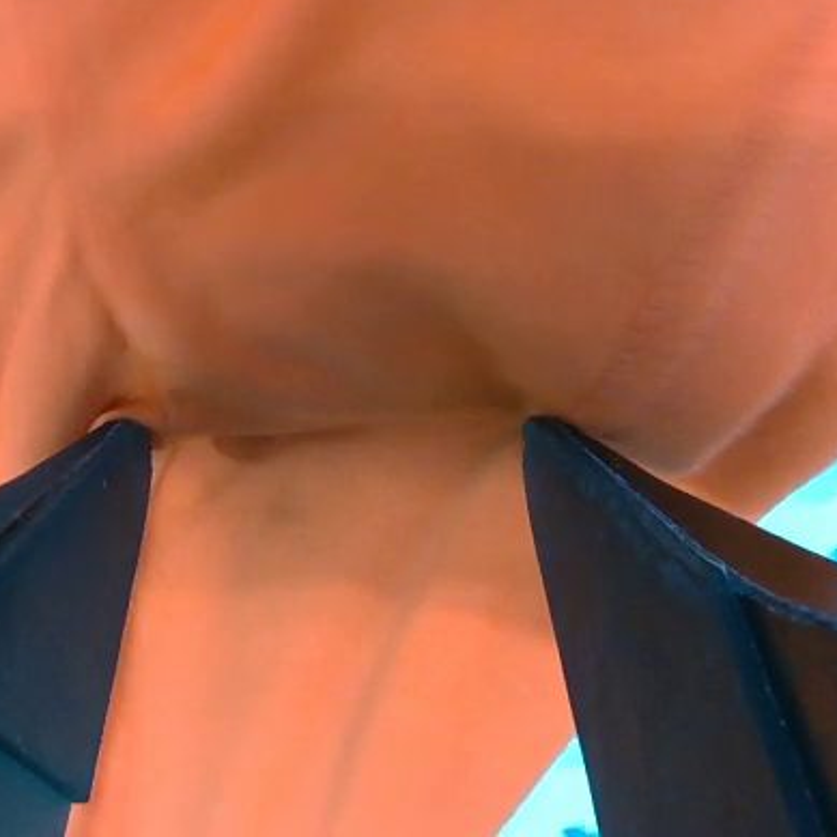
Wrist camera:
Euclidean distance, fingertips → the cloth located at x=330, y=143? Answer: Roughly 2.1 in.
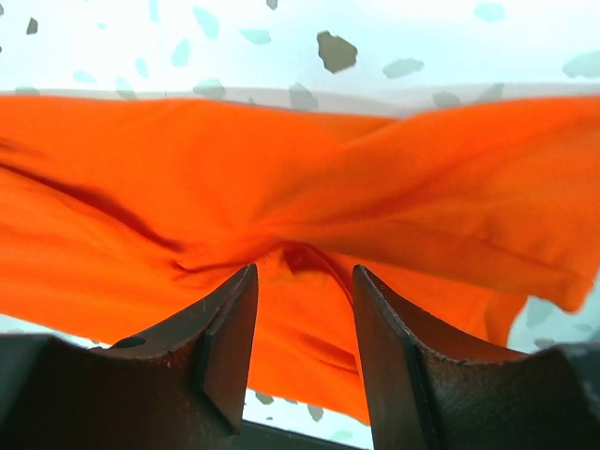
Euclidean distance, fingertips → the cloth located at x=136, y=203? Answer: Roughly 4.6 in.
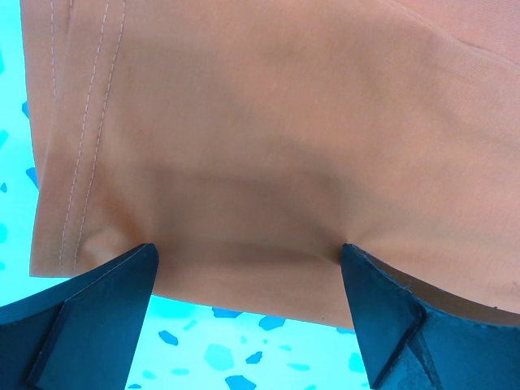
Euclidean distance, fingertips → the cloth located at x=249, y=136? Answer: Roughly 2.1 in.
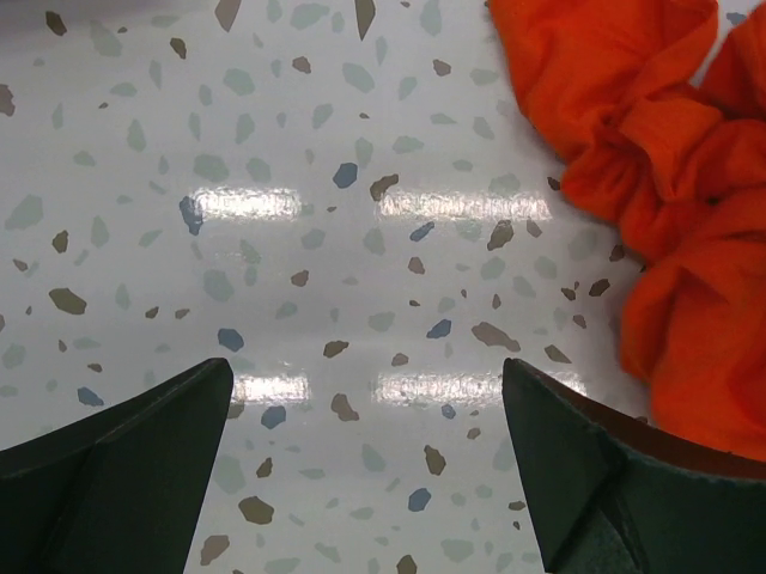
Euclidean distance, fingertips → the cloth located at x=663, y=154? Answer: Roughly 6.9 in.
